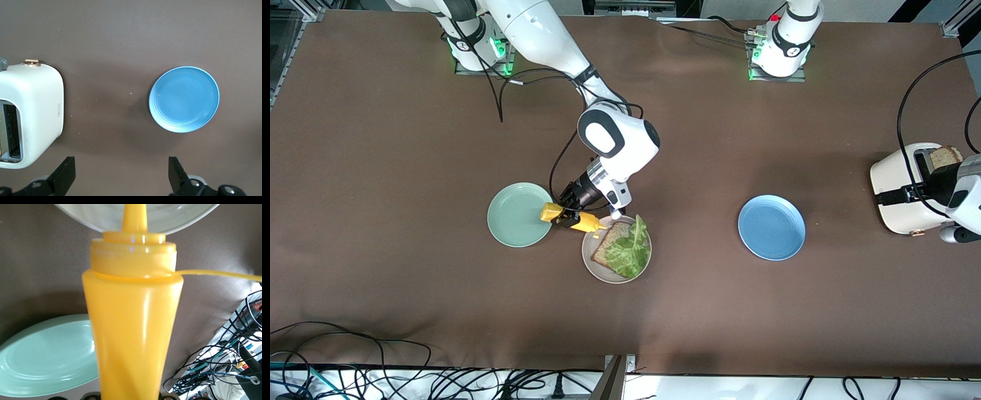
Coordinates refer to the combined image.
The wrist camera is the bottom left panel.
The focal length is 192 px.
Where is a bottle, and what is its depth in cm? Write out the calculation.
Position in the image: (132, 344)
Opposite edges: (90, 321), (177, 308)
Size in the image = √((177 − 90)² + (321 − 308)²) = 88 px
Real size ≈ 4.0 cm
Depth = focal length × real size / size in the image = 192 × 4.0 / 88 = 8.7 cm
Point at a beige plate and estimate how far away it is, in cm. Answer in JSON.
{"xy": [86, 211], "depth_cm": 13.9}
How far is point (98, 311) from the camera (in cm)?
8.2
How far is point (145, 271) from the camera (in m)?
0.075
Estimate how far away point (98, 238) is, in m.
0.186
